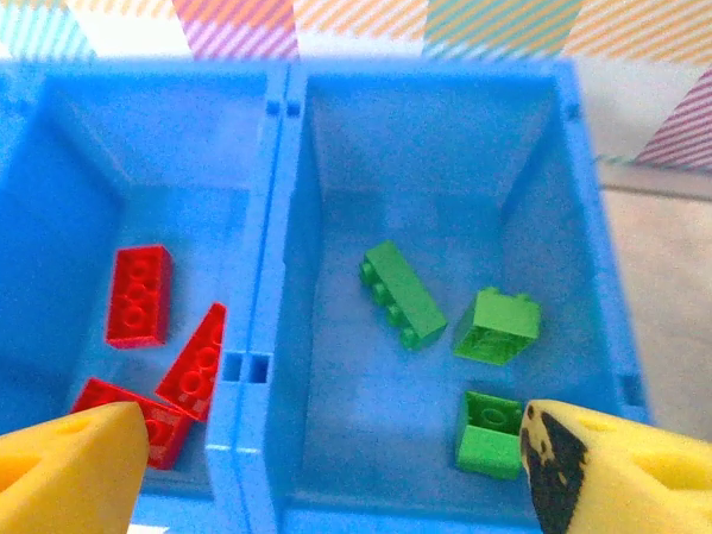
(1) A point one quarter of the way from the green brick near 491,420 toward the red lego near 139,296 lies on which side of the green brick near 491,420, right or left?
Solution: left
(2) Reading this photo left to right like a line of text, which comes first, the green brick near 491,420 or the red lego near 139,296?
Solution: the red lego
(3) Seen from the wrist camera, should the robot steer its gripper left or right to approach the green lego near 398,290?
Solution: right
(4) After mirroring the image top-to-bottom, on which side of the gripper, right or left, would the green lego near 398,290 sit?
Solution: right
